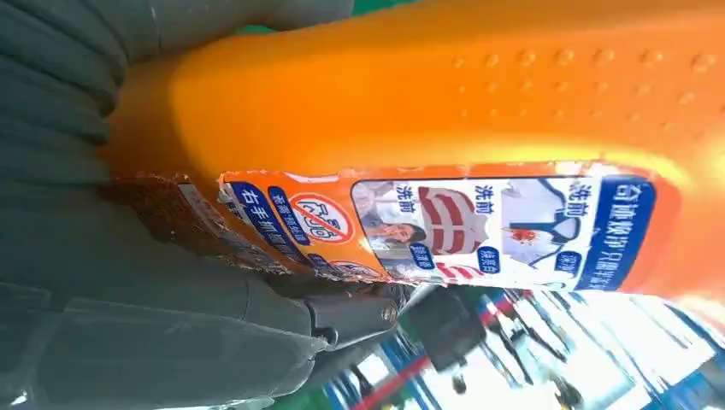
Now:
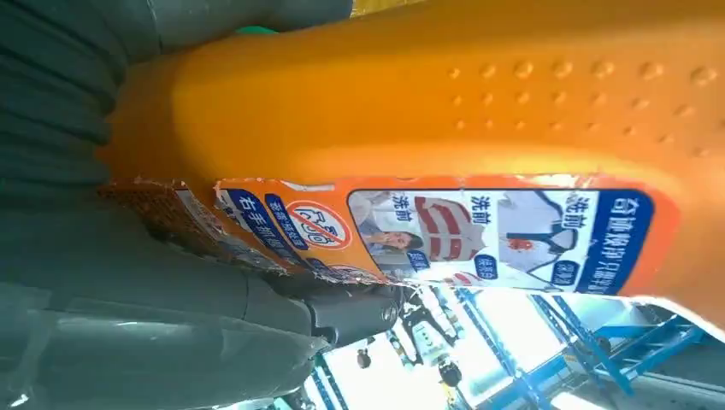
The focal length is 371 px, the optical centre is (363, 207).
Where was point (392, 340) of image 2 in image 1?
[495, 362]
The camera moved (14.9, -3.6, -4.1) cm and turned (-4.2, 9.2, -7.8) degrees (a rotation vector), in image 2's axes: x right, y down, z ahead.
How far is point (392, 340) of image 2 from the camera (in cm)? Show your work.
Match in image 1: (495, 362)
Lens distortion: small
Without the rotation = (495, 362) rotated by (4.2, -9.2, 7.8) degrees = (410, 337)
Disparity in x = 410 - 392 = 18 px
Pixels from centre = 410 - 363 = 47 px
Depth = (focal length * move right - pixels from centre * move ahead) / disparity = (371 * 14.9 - 47 * (-4.1)) / 18 = (5527.9 - (-192.7)) / 18 = 5720.6 / 18 = 317.8 cm
